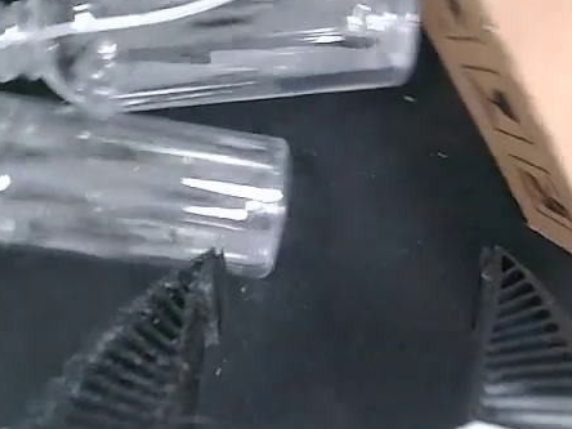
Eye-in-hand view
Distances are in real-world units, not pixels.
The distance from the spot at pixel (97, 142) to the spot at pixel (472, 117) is 12 centimetres.
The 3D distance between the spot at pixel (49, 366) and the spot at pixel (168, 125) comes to 9 centimetres.
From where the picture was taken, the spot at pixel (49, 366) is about 20 centimetres away.
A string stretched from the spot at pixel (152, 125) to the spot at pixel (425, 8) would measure 9 centimetres.
